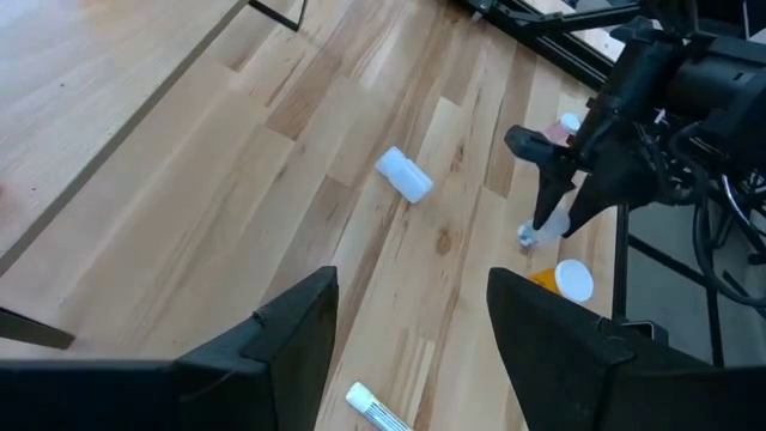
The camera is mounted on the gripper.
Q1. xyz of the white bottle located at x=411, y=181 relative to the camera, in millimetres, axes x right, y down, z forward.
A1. 28, -41, 426

